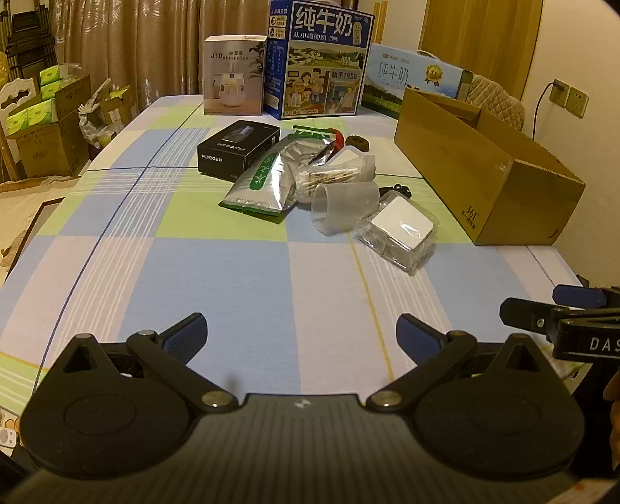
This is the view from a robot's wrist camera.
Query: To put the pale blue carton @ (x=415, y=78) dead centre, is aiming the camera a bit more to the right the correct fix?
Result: yes
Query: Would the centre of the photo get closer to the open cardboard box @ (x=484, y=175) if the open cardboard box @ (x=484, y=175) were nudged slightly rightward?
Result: no
